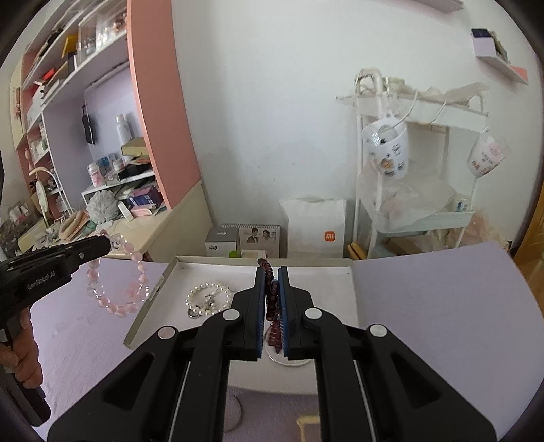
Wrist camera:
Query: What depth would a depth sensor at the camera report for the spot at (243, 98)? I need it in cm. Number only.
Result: 60.7
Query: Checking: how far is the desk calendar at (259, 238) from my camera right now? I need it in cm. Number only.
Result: 89.0
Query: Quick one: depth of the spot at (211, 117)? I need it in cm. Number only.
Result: 65.1
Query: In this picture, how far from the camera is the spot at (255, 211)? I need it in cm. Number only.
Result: 84.8
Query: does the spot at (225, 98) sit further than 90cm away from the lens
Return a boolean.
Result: False
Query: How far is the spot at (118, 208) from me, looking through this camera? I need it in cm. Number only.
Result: 60.3
